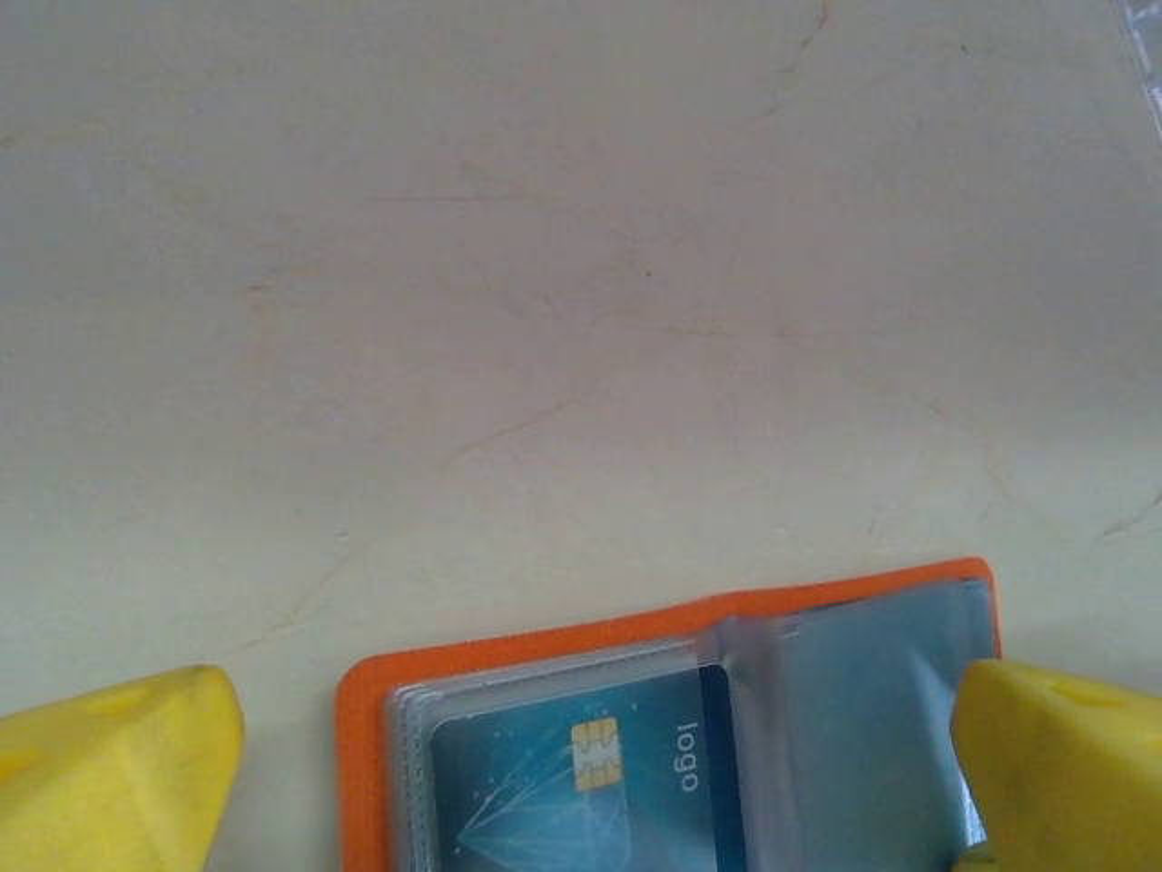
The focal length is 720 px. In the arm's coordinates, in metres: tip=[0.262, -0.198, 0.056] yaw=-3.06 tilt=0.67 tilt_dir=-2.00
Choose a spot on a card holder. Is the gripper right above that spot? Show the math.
Card holder: pixel (534, 763)
Spot straight below the gripper: (524, 657)
Offset right in the picture: about 0.001 m
Offset up in the picture: about -0.017 m
Picture right, in the arm's axes = (cos(yaw), sin(yaw)) = (cos(-3.06), sin(-3.06)) = (-0.997, -0.082)
Picture up, in the arm's axes = (-sin(yaw), cos(yaw)) = (0.082, -0.997)
Move = offset right * picture right + offset up * picture up = 0.001 * (-0.997, -0.082) + (-0.017) * (0.082, -0.997) = (-0.002, 0.017) m
New position = tip + move = (0.262, -0.198) + (-0.002, 0.017) = (0.260, -0.181) m
Distance to move = sqrt((-0.002)^2 + 0.017^2) = 0.017 m
Lined up (within 0.02 m)? 0.017 < 0.02, so yes
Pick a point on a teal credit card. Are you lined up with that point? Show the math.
Teal credit card: pixel (607, 780)
Spot straight below the gripper: (524, 657)
Offset right in the picture: about 0.013 m
Offset up in the picture: about -0.021 m
Picture right, in the arm's axes = (cos(yaw), sin(yaw)) = (cos(-3.06), sin(-3.06)) = (-0.997, -0.082)
Picture up, in the arm's axes = (-sin(yaw), cos(yaw)) = (0.082, -0.997)
Move = offset right * picture right + offset up * picture up = 0.013 * (-0.997, -0.082) + (-0.021) * (0.082, -0.997) = (-0.015, 0.020) m
New position = tip + move = (0.262, -0.198) + (-0.015, 0.020) = (0.247, -0.178) m
Distance to move = sqrt((-0.015)^2 + 0.020^2) = 0.025 m
Lined up (within 0.02 m)? 0.025 >= 0.02, so no
